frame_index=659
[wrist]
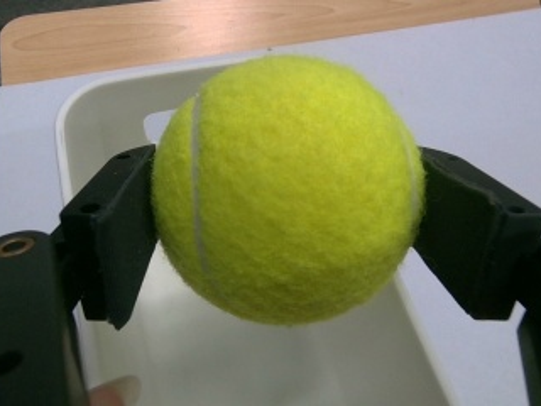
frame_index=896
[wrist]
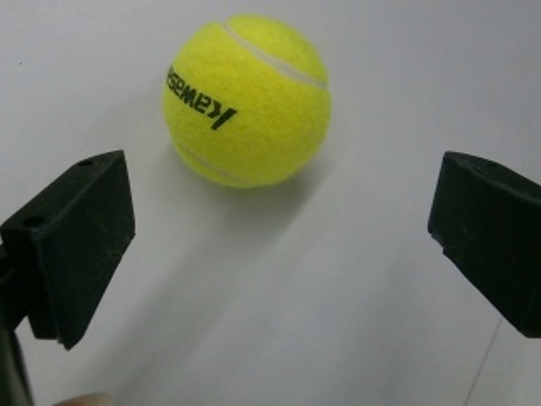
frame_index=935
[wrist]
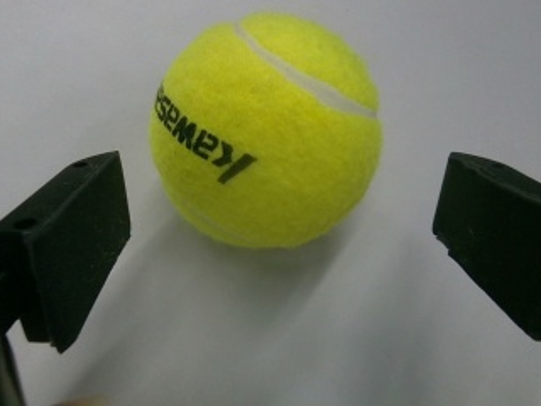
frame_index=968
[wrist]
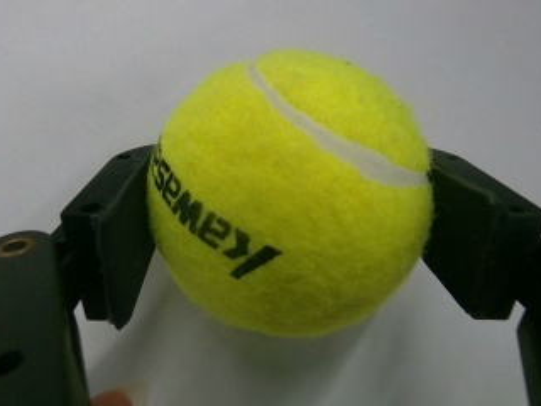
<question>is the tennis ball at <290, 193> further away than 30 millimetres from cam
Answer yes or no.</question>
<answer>Yes</answer>
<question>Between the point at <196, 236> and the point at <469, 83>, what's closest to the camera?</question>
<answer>The point at <196, 236> is closer.</answer>
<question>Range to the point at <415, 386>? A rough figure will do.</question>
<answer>I'd say 107 millimetres.</answer>
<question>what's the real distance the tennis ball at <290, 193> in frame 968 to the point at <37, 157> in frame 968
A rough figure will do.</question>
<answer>99 millimetres or so.</answer>
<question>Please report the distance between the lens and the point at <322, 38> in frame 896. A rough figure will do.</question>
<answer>Maybe 229 millimetres.</answer>
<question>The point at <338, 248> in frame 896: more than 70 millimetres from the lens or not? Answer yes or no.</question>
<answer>Yes</answer>
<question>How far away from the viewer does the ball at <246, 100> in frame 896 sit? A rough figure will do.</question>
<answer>It's about 118 millimetres away.</answer>
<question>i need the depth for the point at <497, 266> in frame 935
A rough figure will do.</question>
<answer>Looks like 77 millimetres.</answer>
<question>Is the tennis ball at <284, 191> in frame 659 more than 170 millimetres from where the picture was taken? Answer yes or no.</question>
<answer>No</answer>
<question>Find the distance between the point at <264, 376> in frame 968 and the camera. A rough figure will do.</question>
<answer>Depth: 101 millimetres.</answer>
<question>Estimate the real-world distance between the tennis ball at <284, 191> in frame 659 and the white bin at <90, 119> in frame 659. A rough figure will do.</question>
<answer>approx 104 millimetres</answer>
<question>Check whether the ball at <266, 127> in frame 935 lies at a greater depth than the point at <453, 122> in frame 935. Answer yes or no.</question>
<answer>No</answer>
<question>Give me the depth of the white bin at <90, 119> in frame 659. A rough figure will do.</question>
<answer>The camera is 142 millimetres from the white bin at <90, 119> in frame 659.</answer>
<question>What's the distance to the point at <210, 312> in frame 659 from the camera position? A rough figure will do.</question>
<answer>Looks like 200 millimetres.</answer>
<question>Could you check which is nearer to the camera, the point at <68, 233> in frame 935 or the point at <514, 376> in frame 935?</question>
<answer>The point at <68, 233> in frame 935 is the nearer one.</answer>
